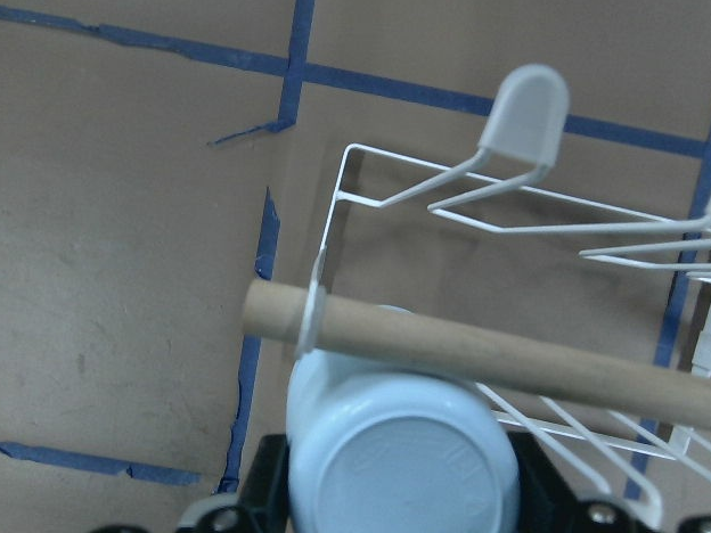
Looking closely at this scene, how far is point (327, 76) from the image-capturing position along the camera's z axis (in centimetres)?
28.7

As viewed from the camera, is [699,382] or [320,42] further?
[320,42]

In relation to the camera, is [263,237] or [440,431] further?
[263,237]

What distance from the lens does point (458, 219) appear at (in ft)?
0.964

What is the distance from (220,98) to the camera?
0.288 meters

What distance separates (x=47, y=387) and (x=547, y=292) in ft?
0.956

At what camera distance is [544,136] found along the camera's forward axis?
139 millimetres

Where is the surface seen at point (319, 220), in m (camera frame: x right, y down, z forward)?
(-0.020, -0.026, 0.295)

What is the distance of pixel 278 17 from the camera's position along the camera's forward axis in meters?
0.284

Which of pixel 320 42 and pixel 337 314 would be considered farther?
pixel 320 42

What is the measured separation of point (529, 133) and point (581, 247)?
0.182 m

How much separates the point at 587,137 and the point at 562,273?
0.078m

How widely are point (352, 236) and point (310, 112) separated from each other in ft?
0.236

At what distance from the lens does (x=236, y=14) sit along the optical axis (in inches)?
11.16

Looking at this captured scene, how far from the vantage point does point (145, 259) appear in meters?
0.296

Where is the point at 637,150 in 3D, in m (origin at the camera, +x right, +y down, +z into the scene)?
(0.158, -0.065, 0.293)

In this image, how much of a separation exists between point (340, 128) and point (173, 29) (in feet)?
0.340

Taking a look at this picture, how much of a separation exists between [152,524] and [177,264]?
155 millimetres

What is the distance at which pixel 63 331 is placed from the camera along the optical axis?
299mm

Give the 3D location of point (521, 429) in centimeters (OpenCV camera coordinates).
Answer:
(9.7, 9.5, 30.6)

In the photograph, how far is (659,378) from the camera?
0.127m
